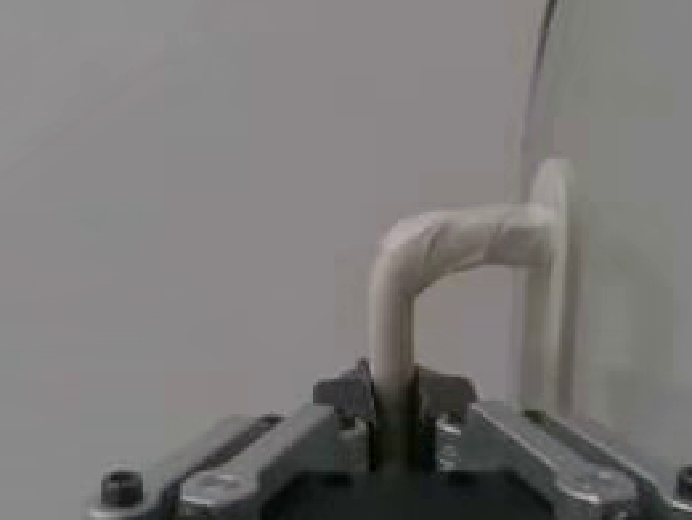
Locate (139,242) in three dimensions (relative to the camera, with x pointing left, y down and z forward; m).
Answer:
(0.133, -0.012, 0.561)

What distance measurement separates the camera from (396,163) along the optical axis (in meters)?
0.547

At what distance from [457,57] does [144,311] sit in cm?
25.6

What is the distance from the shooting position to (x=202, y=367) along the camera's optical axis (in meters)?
0.566

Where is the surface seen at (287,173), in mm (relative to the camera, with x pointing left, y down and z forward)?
(37, -55, 553)

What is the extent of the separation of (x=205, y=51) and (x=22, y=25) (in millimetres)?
122

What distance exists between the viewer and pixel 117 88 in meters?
0.554

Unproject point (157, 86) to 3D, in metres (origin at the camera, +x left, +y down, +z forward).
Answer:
(0.121, -0.111, 0.553)

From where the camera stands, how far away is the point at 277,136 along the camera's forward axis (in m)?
0.551

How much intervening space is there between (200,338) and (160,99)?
0.155m

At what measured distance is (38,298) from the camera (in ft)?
1.866

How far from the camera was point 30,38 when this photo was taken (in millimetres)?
556

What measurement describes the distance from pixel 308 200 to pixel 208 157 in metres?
0.070

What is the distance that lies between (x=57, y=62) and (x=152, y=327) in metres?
0.182

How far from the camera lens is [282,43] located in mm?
547

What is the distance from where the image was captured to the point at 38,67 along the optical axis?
55.7 cm

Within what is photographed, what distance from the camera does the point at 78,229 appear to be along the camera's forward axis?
56.3cm
